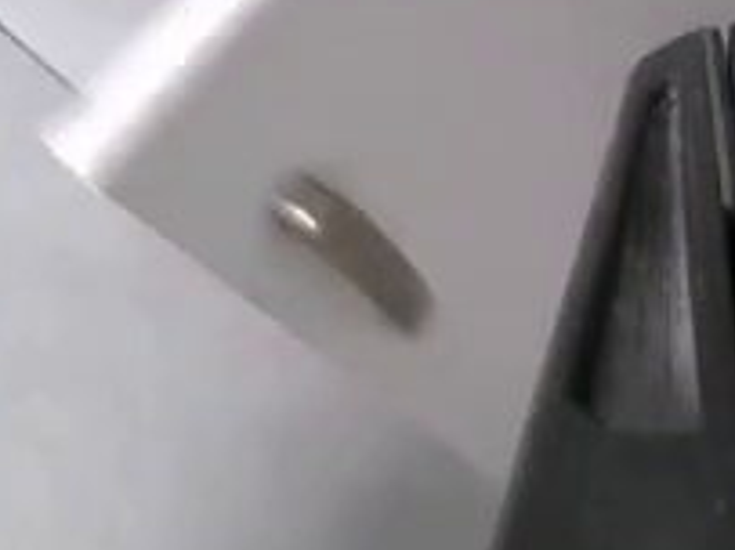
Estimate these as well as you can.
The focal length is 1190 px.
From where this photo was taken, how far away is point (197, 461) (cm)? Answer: 118.0 cm.
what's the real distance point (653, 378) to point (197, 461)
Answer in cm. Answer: 110.2 cm.
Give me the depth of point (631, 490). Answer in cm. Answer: 10.3 cm.
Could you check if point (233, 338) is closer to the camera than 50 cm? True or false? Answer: False.
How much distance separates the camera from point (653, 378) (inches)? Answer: 4.1 in.
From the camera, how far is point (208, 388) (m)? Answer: 1.195 m.
